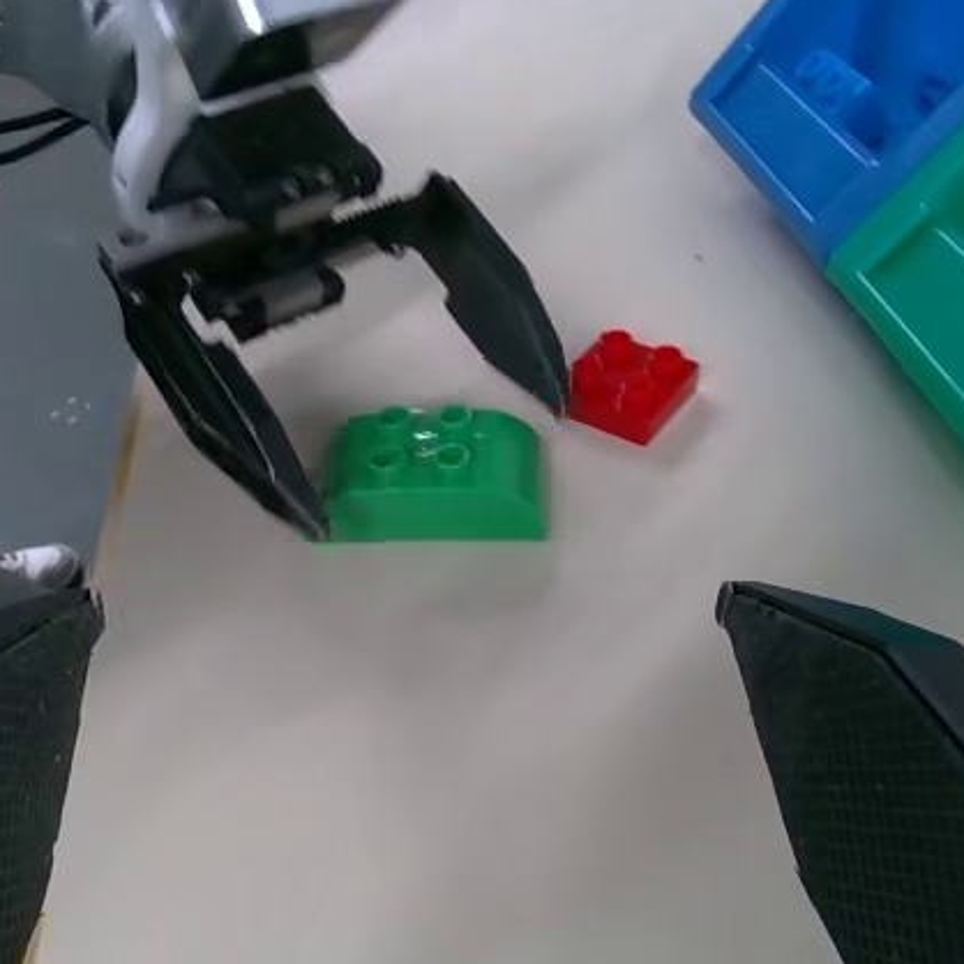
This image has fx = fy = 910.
If someone named the wrong side of the small red block at column 628, row 386 for the green block at column 455, row 473 from the camera's view, which side would a correction say: left or right?
left
In a mirror-image copy of this picture, where would the small red block at column 628, row 386 be relative to the blue block at column 842, row 86: right or left?
right
Which direction, left or right in the image, do you nudge the green block at column 455, row 473 to move it farther from the blue block at column 842, row 86?
left
